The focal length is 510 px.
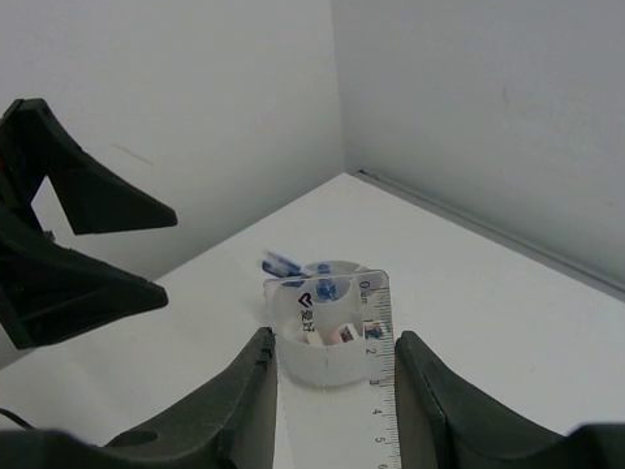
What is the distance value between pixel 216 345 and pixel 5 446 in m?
0.693

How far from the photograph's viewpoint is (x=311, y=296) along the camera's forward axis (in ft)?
0.444

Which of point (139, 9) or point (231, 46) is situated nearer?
point (139, 9)

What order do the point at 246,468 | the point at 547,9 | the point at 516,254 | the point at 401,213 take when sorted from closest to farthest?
the point at 246,468 < the point at 547,9 < the point at 516,254 < the point at 401,213

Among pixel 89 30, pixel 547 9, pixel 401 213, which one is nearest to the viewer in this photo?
pixel 547 9

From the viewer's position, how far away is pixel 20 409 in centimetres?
66.0

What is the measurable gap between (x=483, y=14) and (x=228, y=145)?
473mm

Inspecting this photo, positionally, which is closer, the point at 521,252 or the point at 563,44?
the point at 563,44

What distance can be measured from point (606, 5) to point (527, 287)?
0.372 meters

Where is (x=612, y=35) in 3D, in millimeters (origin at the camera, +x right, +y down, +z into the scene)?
(370, -245, 616)

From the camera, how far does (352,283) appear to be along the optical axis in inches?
5.28

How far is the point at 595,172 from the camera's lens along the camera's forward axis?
70.4 cm

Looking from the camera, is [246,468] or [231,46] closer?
[246,468]

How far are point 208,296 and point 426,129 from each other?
0.479 metres

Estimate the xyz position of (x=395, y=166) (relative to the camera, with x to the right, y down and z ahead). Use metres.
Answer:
(0.167, -0.136, 1.029)

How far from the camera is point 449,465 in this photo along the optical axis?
6.9cm

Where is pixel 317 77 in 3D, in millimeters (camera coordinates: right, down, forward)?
(10, -304, 1013)

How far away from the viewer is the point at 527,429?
0.244 feet

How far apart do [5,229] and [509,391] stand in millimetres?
536

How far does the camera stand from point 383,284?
0.441ft

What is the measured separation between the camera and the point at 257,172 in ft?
3.311

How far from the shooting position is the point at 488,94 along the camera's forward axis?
0.791 meters

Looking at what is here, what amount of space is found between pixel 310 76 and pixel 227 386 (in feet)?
3.153
